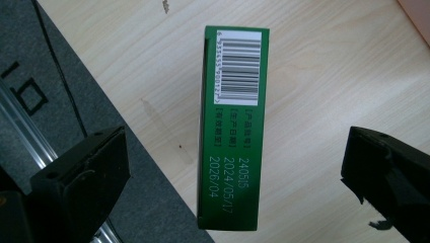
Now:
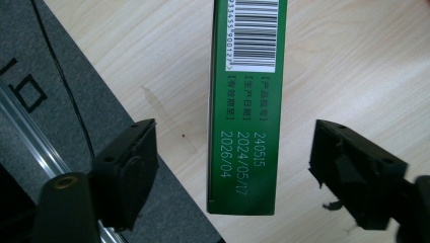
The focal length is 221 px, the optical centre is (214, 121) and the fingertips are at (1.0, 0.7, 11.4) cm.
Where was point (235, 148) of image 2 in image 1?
[221, 172]
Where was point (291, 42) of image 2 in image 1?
[283, 59]
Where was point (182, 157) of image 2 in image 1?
[178, 167]
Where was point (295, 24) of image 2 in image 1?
[287, 43]
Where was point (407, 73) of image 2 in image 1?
[392, 90]
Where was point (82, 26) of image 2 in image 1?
[85, 41]
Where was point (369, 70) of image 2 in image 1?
[357, 86]
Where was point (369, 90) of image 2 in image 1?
[357, 106]
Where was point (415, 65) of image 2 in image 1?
[400, 82]
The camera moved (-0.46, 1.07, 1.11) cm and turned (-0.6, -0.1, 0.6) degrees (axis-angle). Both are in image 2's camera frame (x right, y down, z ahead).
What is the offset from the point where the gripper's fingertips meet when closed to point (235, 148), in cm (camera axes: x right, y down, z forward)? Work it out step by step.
Same point in image 1: (221, 172)
Lens distortion: small
With the camera's turn undone = (221, 172) rotated by (0.6, 0.1, -0.6) degrees = (222, 169)
Parallax in y = 169 - 148 = 21 px
Pixels from centre = 169 - 121 = 48 px
Depth = (focal length · move down - pixels from centre · move ahead) / parallax = (221 · 1.07 - 48 · 1.11) / 21 = (236.47 - 53.28) / 21 = 183.19 / 21 = 8.7 cm
Right of the camera = (x - centre x) · depth / focal length = (235 - 214) · 8.7 / 221 = 0.8 cm
Down from the camera = (y - centre y) · depth / focal length = (148 - 121) · 8.7 / 221 = 1.1 cm
Offset = (right, down, depth) - fingertips = (0.8, 1.1, 8.7) - (1.0, 0.7, 11.4) = (-0.2, 0.4, -2.7) cm
Between the fingers? maybe
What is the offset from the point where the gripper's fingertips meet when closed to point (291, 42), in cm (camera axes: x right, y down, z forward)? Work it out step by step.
Same point in image 1: (283, 59)
Lens distortion: small
With the camera's turn undone = (283, 59) rotated by (0.6, 0.1, -0.6) degrees = (283, 56)
Parallax in y = 56 - 42 = 14 px
Pixels from centre = 56 - 121 = -65 px
Depth = (focal length · move down - pixels from centre · move ahead) / parallax = (221 · 1.07 - (-65) · 1.11) / 14 = (236.47 - (-72.15)) / 14 = 308.62 / 14 = 22.0 cm
Right of the camera = (x - centre x) · depth / focal length = (291 - 214) · 22.0 / 221 = 7.7 cm
Down from the camera = (y - centre y) · depth / focal length = (42 - 121) · 22.0 / 221 = -7.9 cm
Offset = (right, down, depth) - fingertips = (7.7, -7.9, 22.0) - (1.0, 0.7, 11.4) = (6.7, -8.6, 10.6) cm
Between the fingers? no
